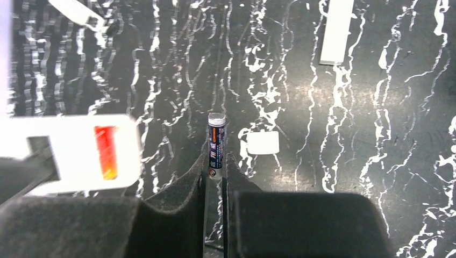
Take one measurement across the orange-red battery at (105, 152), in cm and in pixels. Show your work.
Physical size ≈ 4.0 cm
Edges: (104, 126), (107, 179)
Apparent size = sqrt((107 - 104)^2 + (179 - 126)^2) = 53 px
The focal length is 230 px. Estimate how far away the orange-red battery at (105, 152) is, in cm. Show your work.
Depth = focal length * physical size / apparent size = 230 * 4.0 / 53 = 17.4 cm
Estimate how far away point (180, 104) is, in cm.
41.7
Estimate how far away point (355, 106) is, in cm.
33.8
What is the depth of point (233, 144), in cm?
39.4
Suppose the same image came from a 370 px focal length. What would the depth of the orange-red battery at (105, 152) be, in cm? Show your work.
Depth = focal length * physical size / apparent size = 370 * 4.0 / 53 = 27.9 cm
